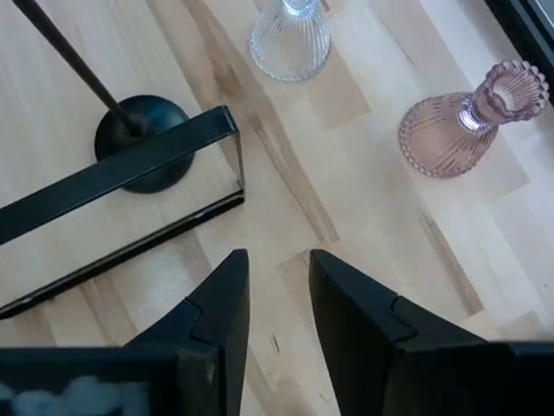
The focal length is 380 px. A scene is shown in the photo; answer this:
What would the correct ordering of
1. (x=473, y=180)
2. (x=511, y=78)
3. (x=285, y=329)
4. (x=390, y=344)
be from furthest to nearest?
(x=473, y=180) > (x=285, y=329) > (x=511, y=78) > (x=390, y=344)

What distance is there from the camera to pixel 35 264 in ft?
0.788

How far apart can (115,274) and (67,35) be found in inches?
7.19

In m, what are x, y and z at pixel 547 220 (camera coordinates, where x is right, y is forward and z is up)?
(0.217, 0.320, -0.010)

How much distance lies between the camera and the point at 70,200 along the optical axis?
0.115 meters

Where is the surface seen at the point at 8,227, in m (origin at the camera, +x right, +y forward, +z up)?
(-0.084, 0.112, -0.006)

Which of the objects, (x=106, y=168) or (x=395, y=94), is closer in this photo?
(x=106, y=168)

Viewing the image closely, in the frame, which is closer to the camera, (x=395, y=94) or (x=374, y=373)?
(x=374, y=373)

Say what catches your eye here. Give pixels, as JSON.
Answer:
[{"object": "black wire rack", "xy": [57, 198]}]

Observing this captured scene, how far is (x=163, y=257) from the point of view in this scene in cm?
29.3

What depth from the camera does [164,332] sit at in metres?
0.061

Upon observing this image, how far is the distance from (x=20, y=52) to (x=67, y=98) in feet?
0.170

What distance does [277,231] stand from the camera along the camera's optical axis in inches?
11.92

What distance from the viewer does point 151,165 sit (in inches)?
4.69

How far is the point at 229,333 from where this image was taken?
63 mm

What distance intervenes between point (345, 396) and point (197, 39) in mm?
315

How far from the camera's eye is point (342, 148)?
1.041 ft

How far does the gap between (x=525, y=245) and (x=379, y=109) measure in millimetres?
160
